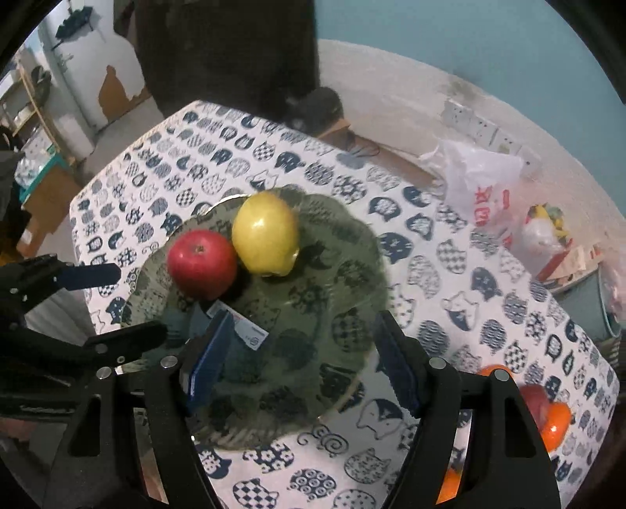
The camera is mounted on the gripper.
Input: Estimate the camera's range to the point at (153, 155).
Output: 39.5 cm
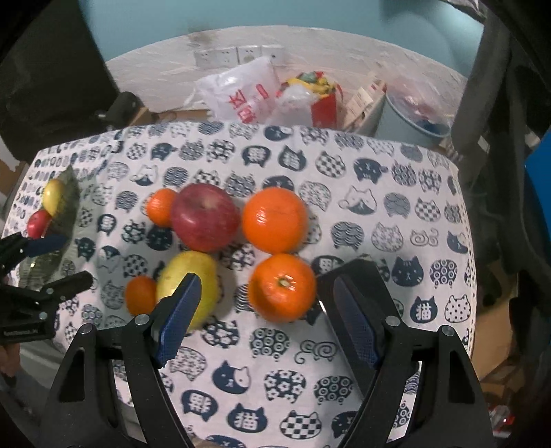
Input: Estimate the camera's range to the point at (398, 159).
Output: 24.3 cm
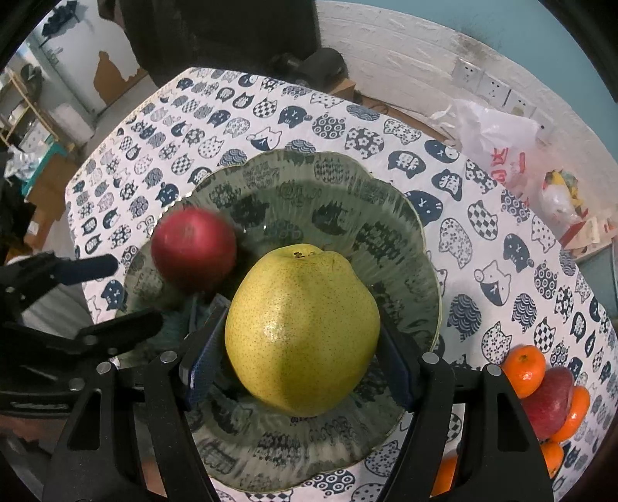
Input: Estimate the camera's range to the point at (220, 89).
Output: 32.4 cm
